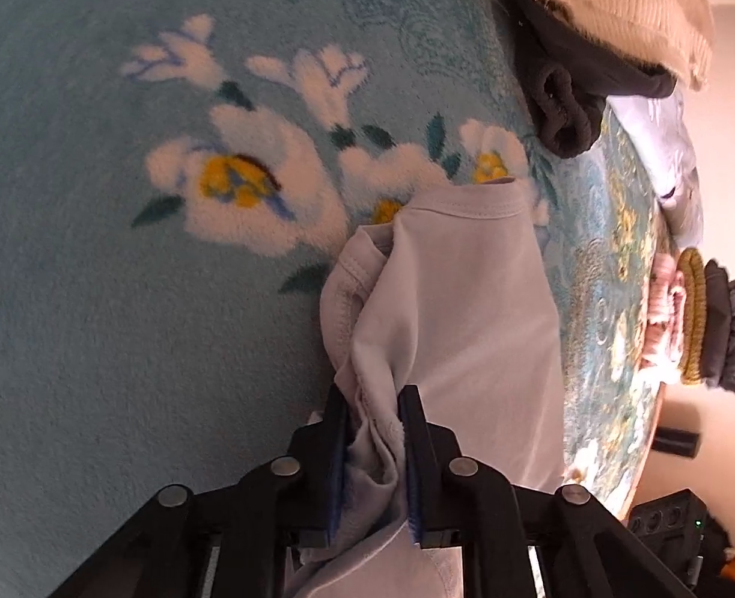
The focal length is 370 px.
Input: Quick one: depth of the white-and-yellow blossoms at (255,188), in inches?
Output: ~5 inches.
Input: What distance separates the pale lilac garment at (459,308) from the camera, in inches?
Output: ~6 inches.
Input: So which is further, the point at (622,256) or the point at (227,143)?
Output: The point at (622,256).
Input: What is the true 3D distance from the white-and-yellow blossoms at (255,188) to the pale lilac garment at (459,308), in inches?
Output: ~4 inches.
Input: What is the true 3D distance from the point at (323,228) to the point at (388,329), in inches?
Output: ~2 inches.
